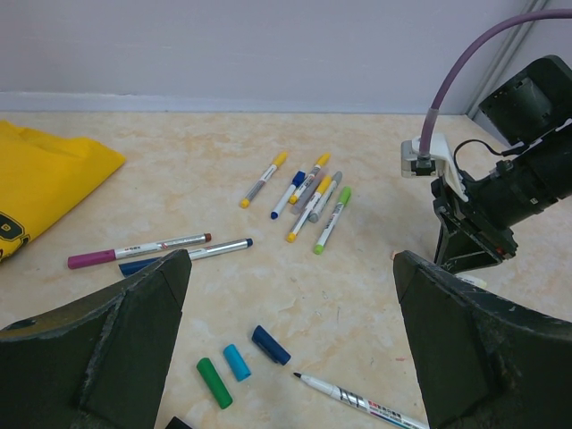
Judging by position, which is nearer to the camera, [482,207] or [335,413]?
[335,413]

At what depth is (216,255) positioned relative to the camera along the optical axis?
0.389 metres

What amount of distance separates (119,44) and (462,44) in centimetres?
68.2

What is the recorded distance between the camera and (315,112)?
71.8 cm

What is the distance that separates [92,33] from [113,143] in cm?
16.3

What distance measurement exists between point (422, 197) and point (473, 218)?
0.210 m

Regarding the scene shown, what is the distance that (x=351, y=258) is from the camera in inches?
16.93

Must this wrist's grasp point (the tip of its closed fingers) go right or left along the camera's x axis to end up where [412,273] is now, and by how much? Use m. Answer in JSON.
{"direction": "right", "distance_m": 0.043}

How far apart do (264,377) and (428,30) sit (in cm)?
71.1

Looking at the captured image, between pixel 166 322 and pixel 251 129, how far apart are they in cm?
51.0

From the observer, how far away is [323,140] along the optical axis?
0.623 m

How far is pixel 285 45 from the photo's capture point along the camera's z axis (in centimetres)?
61.2

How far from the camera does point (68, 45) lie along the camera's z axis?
1.629 ft

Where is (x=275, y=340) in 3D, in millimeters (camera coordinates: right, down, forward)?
(-14, 116, 321)

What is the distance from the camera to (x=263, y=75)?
2.088 ft

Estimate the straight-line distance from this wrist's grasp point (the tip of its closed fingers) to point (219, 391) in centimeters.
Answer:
18.5

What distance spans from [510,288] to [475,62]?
0.589m

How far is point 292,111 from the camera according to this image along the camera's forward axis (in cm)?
69.0

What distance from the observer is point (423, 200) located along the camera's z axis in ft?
1.820

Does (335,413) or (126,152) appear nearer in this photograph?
(335,413)

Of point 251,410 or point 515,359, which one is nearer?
point 515,359

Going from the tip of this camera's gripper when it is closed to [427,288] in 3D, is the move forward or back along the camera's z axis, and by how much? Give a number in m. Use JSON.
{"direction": "back", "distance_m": 0.037}

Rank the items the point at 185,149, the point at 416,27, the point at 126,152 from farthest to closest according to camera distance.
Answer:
the point at 416,27 > the point at 185,149 > the point at 126,152

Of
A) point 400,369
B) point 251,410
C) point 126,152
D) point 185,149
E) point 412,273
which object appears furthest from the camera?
point 185,149

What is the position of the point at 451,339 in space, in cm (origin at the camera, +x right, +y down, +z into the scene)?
(4.4, 3.4, 9.6)

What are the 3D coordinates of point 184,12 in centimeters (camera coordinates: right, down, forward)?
(-15.9, -30.3, 51.9)

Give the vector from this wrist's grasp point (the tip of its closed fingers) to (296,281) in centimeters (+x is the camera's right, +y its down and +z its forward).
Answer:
(0.5, 5.5, 23.7)
